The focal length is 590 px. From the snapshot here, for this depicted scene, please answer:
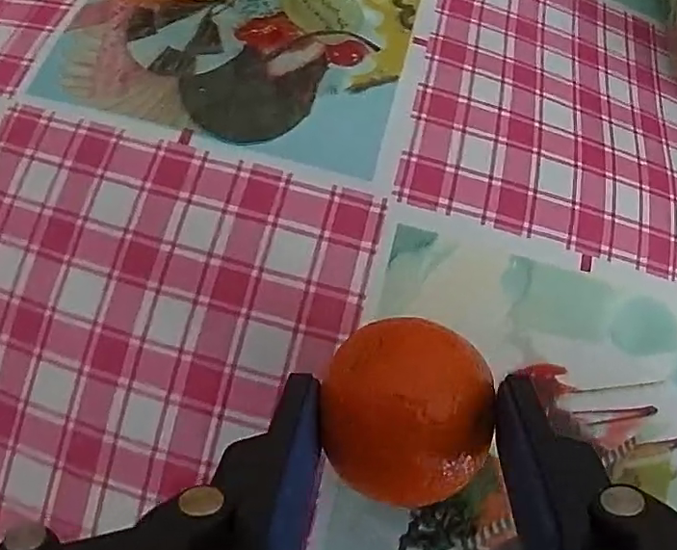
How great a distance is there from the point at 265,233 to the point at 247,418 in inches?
1.95

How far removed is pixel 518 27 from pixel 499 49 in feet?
0.06

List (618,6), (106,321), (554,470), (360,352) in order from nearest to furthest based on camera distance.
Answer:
(554,470)
(360,352)
(106,321)
(618,6)

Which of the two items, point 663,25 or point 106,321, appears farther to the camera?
point 663,25

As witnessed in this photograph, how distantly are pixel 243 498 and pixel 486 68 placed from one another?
0.523 feet

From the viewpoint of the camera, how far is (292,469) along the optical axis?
0.09m

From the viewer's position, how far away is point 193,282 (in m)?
0.15

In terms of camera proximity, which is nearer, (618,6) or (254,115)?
(254,115)

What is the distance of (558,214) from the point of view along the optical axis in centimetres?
17.1

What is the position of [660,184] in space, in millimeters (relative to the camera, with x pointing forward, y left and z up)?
(180, -110, 30)

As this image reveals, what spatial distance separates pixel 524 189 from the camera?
6.78 inches

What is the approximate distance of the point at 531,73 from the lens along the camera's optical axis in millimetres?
190

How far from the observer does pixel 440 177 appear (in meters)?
0.17

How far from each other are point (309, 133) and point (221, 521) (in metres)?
0.12

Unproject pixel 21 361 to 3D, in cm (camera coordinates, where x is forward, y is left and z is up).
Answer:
(14.2, 8.6, -2.4)

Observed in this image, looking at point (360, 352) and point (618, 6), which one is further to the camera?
point (618, 6)

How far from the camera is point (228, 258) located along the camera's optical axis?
157 millimetres

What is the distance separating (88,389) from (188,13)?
124 mm

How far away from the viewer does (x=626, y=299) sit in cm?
16.5

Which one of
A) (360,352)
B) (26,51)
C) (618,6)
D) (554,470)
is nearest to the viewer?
(554,470)

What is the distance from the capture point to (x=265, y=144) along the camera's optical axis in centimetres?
16.8

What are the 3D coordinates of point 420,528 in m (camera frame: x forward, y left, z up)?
(0.141, -0.020, -0.065)

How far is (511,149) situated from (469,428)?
9.7 cm
